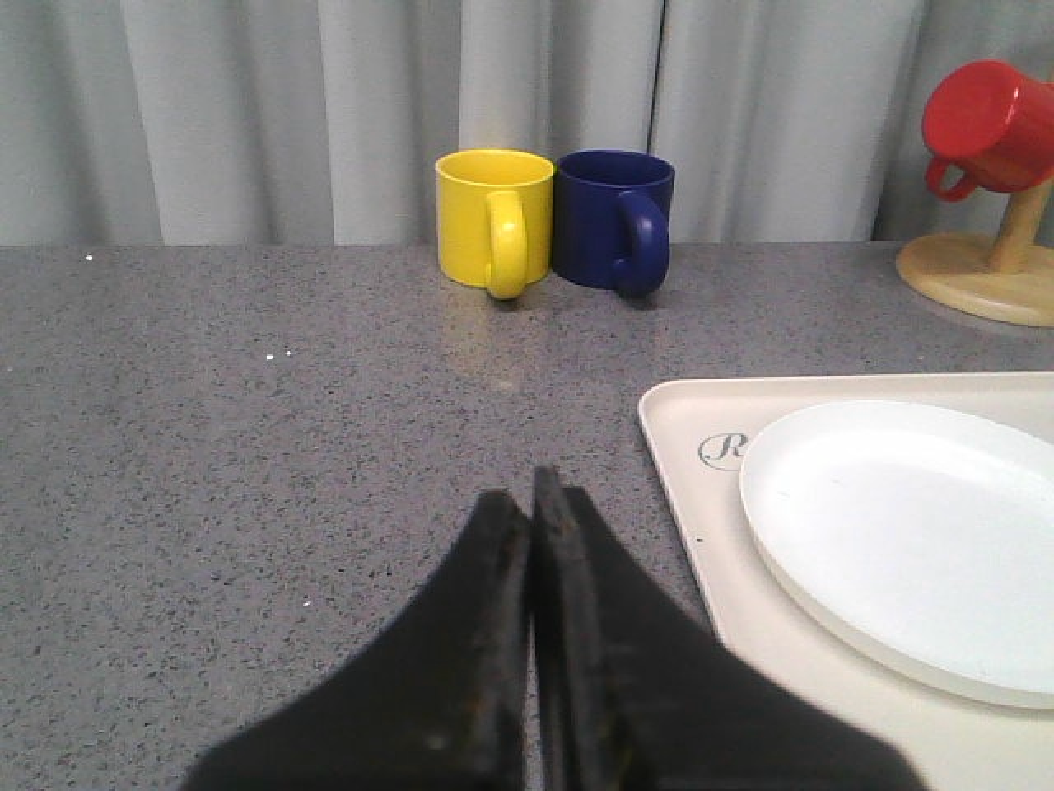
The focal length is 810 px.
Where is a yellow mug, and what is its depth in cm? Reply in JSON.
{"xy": [491, 190], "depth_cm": 55.8}
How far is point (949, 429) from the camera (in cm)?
42.7
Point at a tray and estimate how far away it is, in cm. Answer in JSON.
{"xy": [967, 745], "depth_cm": 28.6}
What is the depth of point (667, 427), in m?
0.45
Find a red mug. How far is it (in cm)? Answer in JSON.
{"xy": [990, 114], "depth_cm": 50.9}
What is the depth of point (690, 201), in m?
0.68
